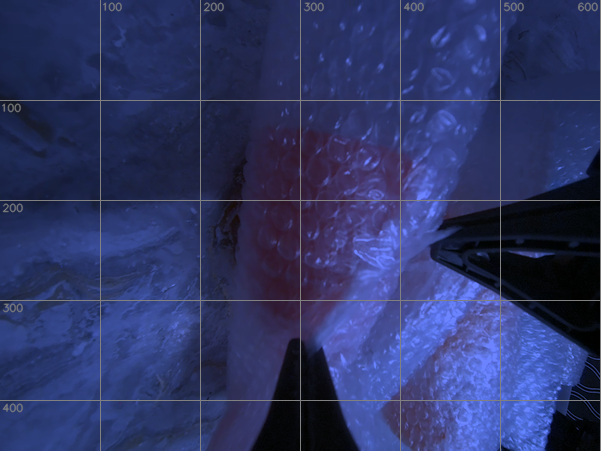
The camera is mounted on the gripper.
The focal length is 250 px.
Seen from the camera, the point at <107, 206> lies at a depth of 127 millimeters.
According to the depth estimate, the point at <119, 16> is 113 millimeters from the camera.
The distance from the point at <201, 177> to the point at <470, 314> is 185 millimeters.
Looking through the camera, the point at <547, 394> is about 215 millimeters away.
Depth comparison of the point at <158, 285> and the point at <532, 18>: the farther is the point at <532, 18>.
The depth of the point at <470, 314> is 163 millimeters.
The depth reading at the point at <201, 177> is 143 millimeters.
